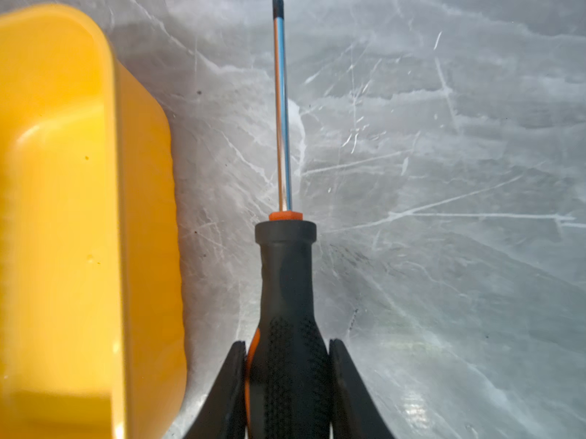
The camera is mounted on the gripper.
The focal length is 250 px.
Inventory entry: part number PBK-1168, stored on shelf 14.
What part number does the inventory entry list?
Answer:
The inventory entry lists part number PBK-1168.
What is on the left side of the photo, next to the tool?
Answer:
A yellow container
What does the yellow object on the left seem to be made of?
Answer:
Smooth plastic
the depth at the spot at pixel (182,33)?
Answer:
Estimated at 193 mm.
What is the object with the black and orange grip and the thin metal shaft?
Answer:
A screwdriver
